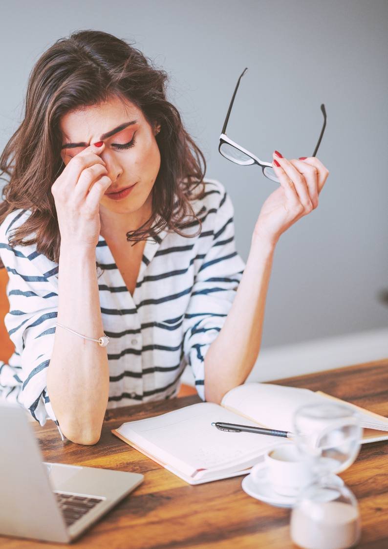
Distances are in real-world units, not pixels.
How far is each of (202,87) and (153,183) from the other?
1500 millimetres

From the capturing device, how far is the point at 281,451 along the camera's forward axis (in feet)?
2.72

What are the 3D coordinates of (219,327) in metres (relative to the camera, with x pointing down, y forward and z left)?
(0.13, 1.43, -0.06)

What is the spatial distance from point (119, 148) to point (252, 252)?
371mm

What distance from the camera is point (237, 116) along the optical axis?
283 cm

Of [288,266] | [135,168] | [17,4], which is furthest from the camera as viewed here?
[288,266]

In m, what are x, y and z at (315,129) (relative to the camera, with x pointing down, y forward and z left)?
(-0.75, 3.03, -0.63)

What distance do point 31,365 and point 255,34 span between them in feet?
7.26

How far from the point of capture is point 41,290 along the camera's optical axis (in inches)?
49.3

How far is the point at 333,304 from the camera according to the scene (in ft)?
10.6

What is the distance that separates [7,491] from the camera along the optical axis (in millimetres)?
708

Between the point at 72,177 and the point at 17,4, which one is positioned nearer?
the point at 72,177

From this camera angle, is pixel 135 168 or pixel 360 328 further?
pixel 360 328

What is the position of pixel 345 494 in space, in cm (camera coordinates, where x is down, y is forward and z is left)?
(26, 69, -18)

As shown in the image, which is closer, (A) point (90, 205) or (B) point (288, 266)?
(A) point (90, 205)

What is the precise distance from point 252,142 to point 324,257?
751 mm

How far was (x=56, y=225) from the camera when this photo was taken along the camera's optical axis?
1308 millimetres

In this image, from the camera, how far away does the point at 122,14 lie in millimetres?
2529

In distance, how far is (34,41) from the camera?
2365mm

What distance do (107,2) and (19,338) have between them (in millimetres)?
1804

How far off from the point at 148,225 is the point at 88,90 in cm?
38

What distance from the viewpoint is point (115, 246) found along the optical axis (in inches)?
56.2

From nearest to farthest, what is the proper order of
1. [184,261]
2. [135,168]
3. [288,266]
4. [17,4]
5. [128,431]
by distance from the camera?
[128,431]
[135,168]
[184,261]
[17,4]
[288,266]
